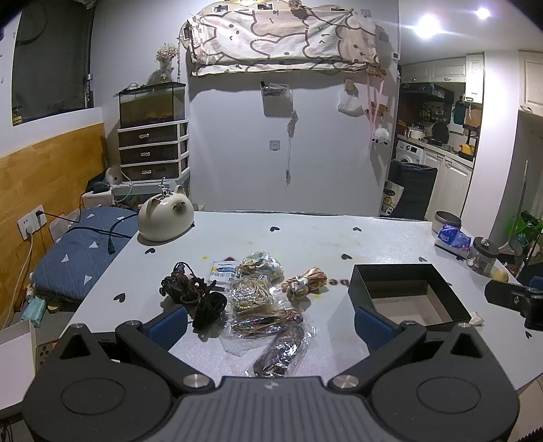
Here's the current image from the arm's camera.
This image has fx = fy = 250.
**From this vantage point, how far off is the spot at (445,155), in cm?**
196.7 cm

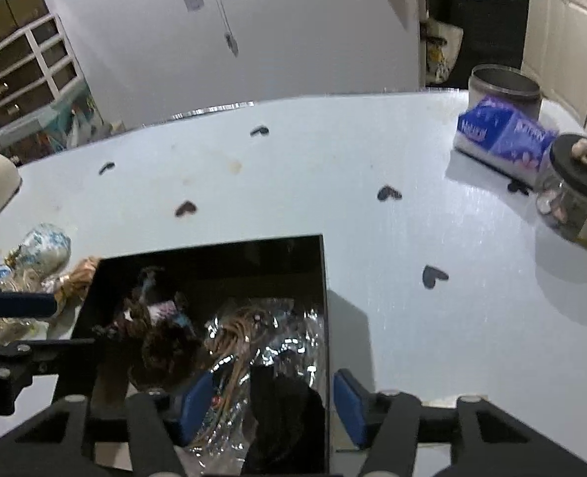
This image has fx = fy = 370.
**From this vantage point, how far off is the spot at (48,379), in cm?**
29.1 cm

